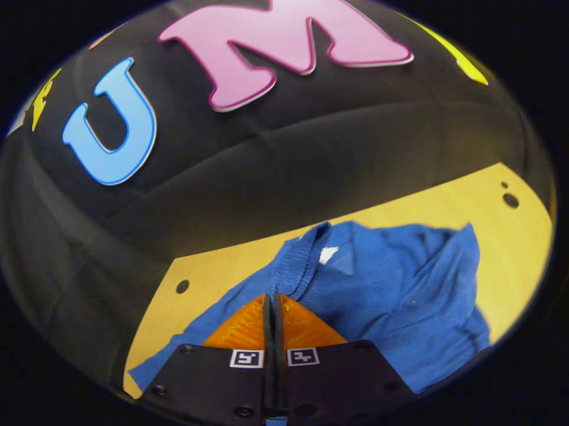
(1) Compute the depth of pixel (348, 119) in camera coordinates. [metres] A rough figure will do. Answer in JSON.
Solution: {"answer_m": 0.28}
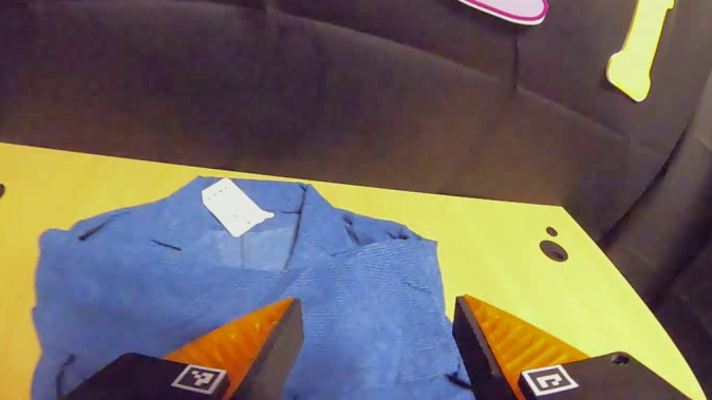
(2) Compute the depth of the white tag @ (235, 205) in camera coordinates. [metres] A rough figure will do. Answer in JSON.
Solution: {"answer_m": 0.43}
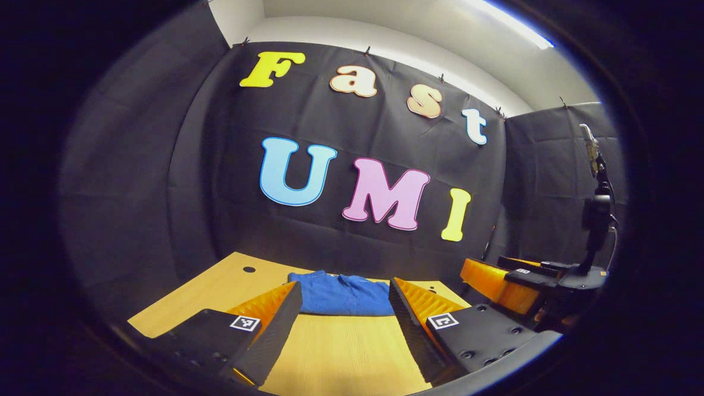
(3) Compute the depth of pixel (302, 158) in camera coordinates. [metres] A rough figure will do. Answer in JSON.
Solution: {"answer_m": 0.78}
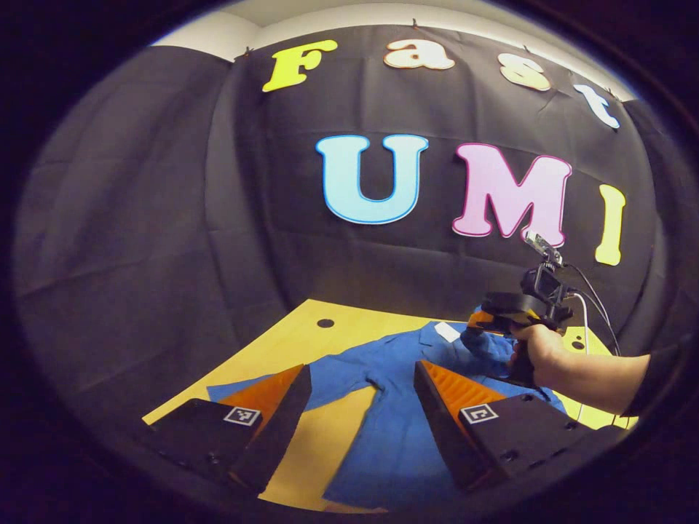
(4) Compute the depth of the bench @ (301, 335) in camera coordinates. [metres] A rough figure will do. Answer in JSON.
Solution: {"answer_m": 0.58}
